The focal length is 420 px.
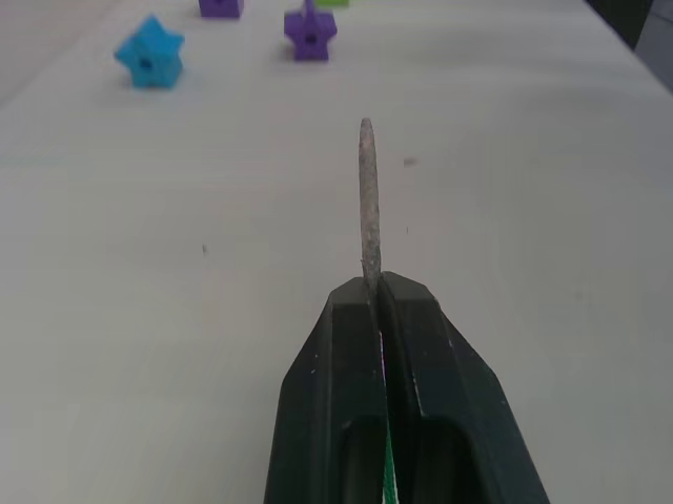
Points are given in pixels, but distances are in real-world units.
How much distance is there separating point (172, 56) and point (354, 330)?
0.232 metres

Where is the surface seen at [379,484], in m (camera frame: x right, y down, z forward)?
(0.007, 0.036, 0.063)

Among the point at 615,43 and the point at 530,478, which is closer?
the point at 530,478

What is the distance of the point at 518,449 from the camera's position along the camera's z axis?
0.185 ft

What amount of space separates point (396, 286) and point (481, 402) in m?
0.028

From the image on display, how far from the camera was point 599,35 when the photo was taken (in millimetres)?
315

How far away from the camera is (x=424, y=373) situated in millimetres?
63

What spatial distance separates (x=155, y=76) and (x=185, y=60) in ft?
0.142

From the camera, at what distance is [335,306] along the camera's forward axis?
7.7cm

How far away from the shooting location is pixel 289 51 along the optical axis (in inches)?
11.06

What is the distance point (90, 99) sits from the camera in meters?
0.240

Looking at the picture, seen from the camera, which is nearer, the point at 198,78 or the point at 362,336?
the point at 362,336

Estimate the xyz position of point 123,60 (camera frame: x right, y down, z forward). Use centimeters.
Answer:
(-12.0, -10.7, 23.2)

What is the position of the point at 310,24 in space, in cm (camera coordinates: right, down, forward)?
(-1.6, -14.0, 25.5)

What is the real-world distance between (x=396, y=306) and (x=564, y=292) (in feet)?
0.349

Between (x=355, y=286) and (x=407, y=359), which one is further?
(x=355, y=286)

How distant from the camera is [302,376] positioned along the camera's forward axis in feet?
0.216

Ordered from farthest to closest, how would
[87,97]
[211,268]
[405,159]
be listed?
[87,97] → [405,159] → [211,268]

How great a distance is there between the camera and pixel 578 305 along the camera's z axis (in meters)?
0.149

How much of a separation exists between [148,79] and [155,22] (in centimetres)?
3.4

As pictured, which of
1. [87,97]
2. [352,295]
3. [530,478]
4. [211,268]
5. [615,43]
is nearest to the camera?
[530,478]

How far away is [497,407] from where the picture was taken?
0.200 feet
